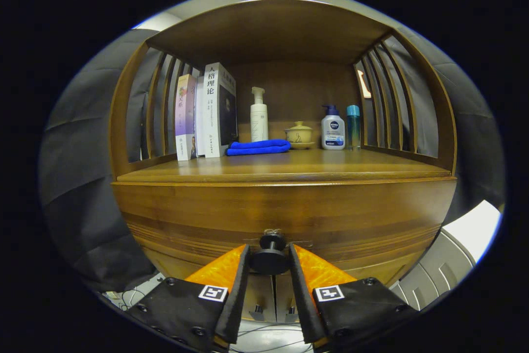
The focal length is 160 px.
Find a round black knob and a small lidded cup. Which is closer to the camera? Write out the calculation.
Round black knob: pixel (270, 255), depth ≈ 11.8 cm
Small lidded cup: pixel (299, 134), depth ≈ 37.5 cm
Compare the depths: 11.8 < 37.5
Answer: round black knob
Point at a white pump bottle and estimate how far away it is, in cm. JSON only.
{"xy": [259, 116], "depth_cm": 35.8}
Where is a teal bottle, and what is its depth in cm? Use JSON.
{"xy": [353, 125], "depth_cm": 35.6}
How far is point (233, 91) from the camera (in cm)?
38.4
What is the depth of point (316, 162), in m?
0.19
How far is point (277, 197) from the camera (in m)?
0.14
